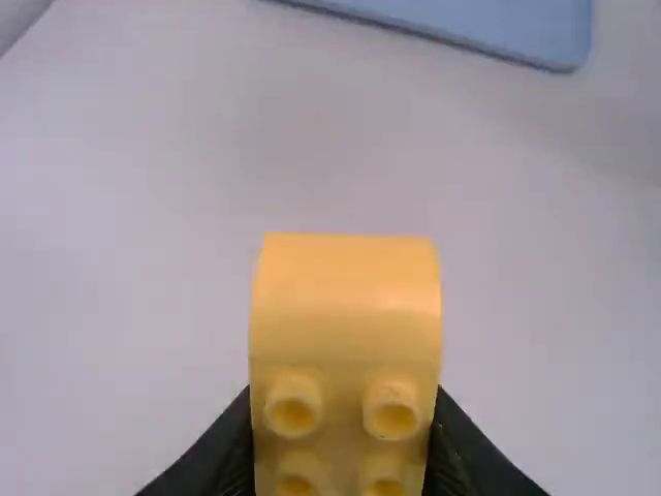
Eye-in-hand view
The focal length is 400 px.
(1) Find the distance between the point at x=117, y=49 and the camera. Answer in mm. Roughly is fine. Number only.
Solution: 388
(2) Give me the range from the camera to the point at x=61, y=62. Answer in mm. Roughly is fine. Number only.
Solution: 377
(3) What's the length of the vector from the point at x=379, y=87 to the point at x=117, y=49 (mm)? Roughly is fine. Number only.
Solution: 258
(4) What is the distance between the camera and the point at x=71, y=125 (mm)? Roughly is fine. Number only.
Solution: 347
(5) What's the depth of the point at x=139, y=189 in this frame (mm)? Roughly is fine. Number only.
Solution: 323
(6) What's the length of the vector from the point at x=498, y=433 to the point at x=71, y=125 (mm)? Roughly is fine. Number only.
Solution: 415
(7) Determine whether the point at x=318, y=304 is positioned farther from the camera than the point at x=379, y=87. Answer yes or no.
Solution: No.
